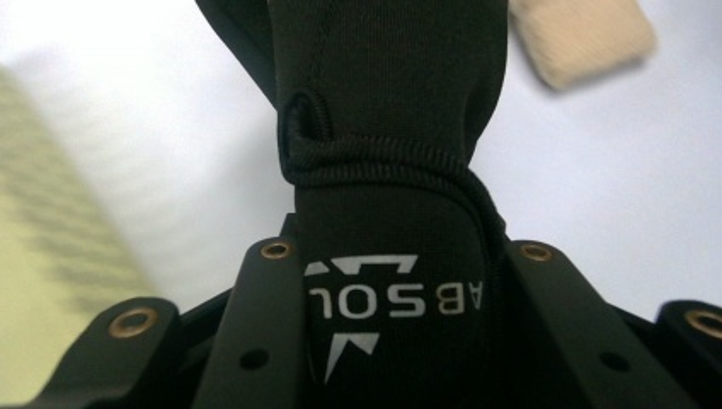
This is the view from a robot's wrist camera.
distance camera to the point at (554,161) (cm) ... 22.2
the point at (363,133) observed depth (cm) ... 7.4
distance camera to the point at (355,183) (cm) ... 7.1
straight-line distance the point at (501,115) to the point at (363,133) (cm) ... 18.4
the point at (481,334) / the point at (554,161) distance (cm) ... 18.6
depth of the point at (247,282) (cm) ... 7.0
